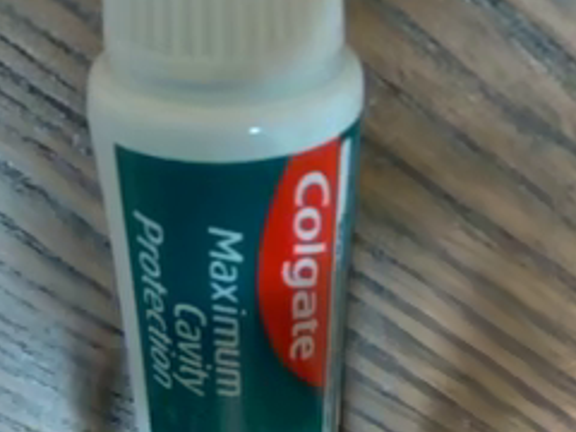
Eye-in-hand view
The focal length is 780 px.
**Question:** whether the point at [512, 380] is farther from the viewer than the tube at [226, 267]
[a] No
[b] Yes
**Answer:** b

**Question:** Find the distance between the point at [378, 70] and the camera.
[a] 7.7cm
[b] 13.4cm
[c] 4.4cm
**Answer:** a

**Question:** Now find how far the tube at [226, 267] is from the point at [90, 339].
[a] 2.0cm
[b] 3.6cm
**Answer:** b

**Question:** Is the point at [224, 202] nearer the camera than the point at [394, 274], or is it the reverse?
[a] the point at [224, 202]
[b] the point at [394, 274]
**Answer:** a

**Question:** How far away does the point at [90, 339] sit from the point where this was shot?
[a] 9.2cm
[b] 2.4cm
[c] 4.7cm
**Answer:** a

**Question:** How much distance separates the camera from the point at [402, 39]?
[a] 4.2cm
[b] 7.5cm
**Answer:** b

